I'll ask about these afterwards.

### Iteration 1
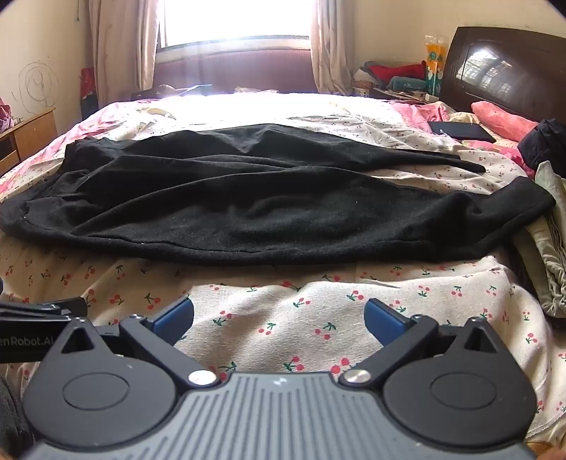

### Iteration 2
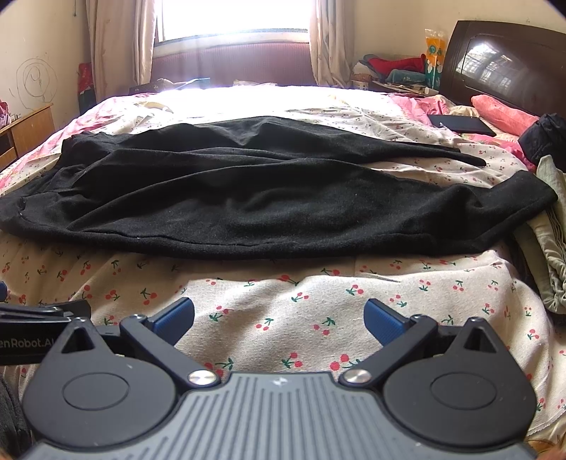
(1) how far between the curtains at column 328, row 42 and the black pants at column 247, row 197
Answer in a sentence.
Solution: I get 2.070m.
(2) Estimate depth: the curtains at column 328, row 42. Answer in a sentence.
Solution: The camera is 1.639m from the curtains at column 328, row 42.
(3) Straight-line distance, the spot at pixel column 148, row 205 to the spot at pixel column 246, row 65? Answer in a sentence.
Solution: They're about 2.020m apart.
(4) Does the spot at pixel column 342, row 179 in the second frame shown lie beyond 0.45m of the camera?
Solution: No
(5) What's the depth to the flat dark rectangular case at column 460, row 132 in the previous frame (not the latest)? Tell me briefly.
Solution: Depth: 0.667m.
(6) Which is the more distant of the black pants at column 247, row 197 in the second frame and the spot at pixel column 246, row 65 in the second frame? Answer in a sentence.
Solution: I'd go with the spot at pixel column 246, row 65 in the second frame.
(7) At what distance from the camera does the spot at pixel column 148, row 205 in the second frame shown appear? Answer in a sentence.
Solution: The depth is 0.256m.
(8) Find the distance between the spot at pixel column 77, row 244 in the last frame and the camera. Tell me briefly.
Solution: About 0.216m from the camera.
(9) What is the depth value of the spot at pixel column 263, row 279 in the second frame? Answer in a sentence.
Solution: The depth is 0.200m.
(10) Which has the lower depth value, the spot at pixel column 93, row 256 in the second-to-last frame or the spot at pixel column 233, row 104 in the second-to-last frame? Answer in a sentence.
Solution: It looks like the spot at pixel column 93, row 256 in the second-to-last frame is nearer.
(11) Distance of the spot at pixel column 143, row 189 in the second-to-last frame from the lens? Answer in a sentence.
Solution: I'd say 0.302m.
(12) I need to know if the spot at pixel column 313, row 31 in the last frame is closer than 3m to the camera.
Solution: Yes
